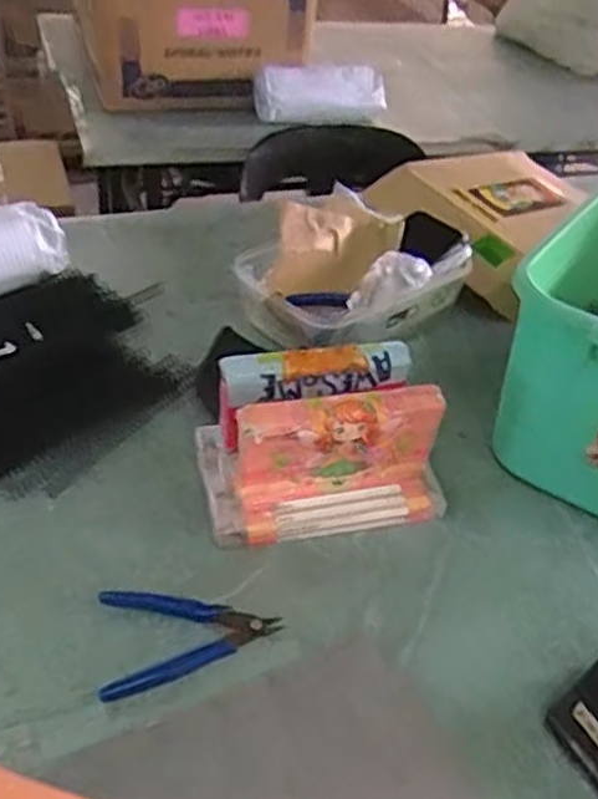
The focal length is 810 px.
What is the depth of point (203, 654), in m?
0.549
